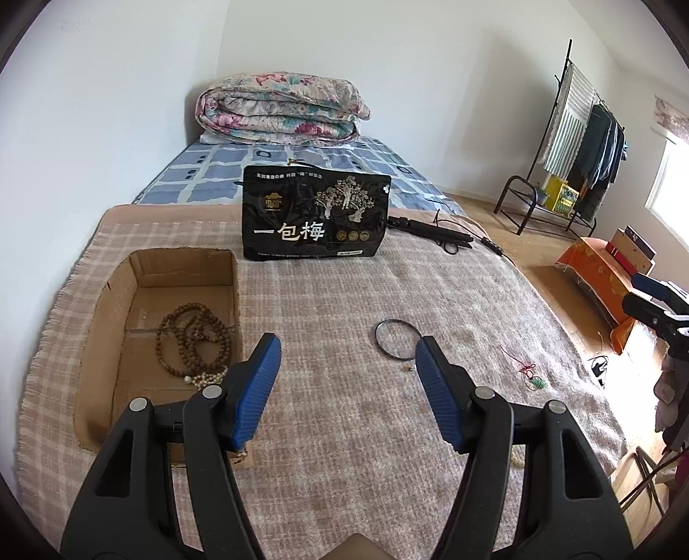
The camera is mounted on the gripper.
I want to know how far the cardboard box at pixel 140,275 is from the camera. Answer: The camera is 0.296 meters from the cardboard box at pixel 140,275.
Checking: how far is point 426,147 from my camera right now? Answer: I'd say 1.641 meters.
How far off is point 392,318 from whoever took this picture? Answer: 0.376 meters.
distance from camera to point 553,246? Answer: About 1.720 meters.
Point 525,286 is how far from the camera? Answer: 0.510 meters from the camera.
